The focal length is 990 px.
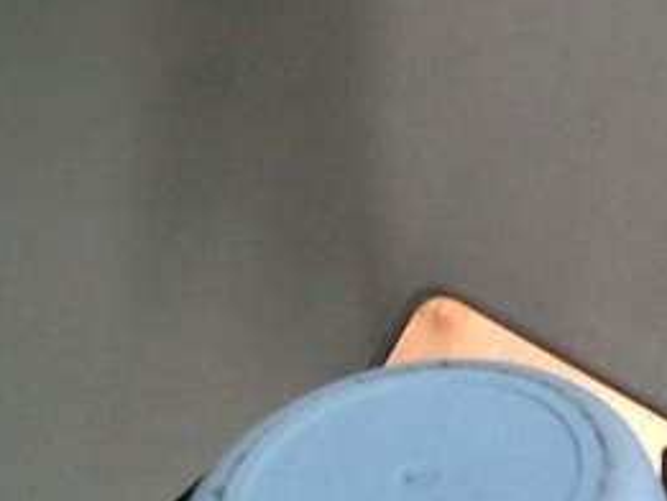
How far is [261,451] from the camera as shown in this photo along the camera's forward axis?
13.0 cm

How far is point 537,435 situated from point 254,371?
0.326 metres

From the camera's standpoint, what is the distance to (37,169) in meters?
0.439

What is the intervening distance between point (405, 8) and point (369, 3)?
16mm

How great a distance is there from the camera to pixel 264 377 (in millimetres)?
439

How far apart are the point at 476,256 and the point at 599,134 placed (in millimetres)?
76

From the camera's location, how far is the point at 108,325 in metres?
0.442

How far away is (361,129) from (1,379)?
18.1 cm

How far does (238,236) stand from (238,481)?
12.30 inches

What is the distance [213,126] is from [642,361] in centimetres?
21.2

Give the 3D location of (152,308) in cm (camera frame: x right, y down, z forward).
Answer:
(-7.3, 2.3, 44.0)

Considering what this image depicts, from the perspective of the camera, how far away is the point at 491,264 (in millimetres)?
429

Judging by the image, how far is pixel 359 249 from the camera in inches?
17.01

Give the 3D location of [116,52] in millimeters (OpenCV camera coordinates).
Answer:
(-90, -84, 433)

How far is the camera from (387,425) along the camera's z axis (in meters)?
0.128

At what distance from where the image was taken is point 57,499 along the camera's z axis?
1.472ft

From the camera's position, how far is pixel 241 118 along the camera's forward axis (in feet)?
1.415

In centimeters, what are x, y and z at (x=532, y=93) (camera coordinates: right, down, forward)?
(8.7, -6.9, 42.2)
